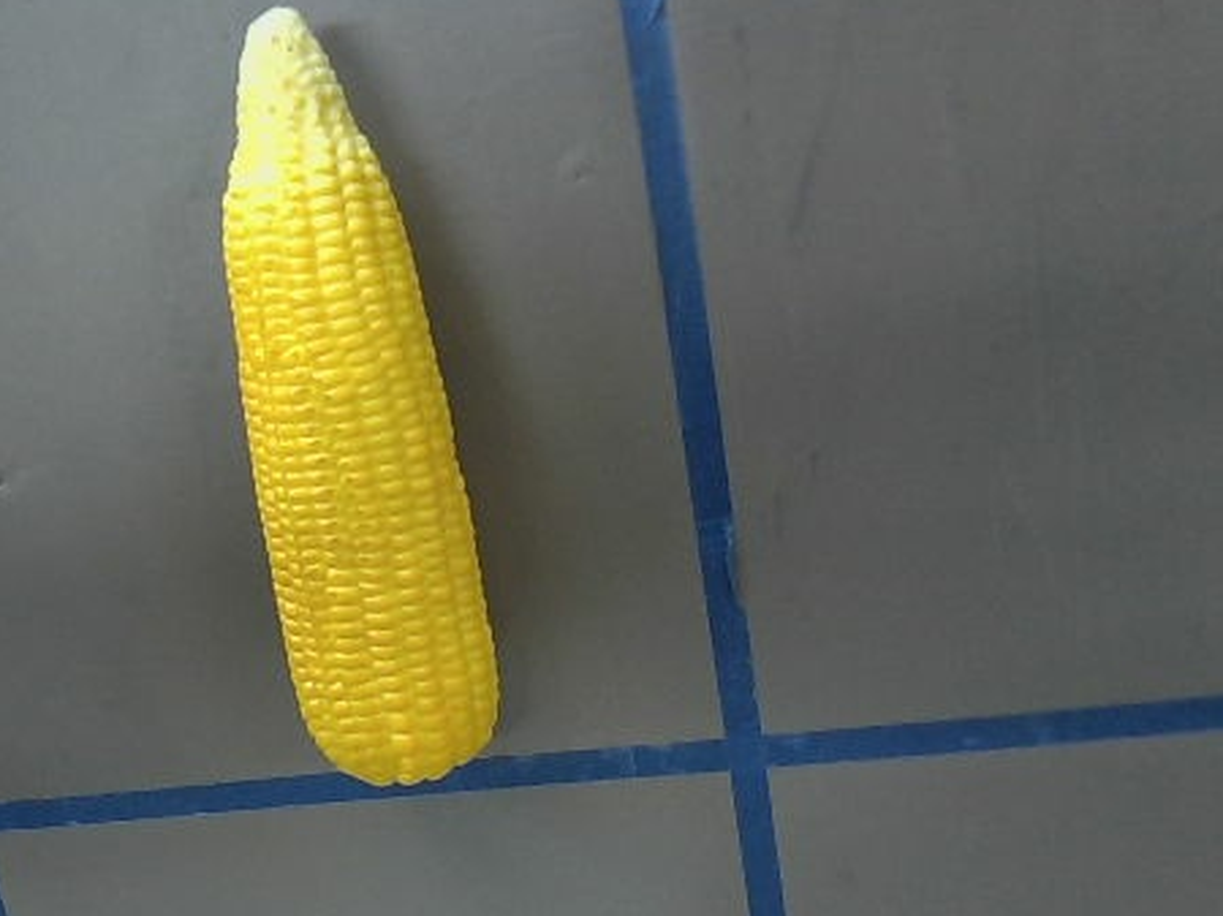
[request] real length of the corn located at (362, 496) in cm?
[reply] 18.1
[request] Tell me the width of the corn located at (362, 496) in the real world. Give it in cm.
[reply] 4.6
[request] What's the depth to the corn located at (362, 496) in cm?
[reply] 28.5
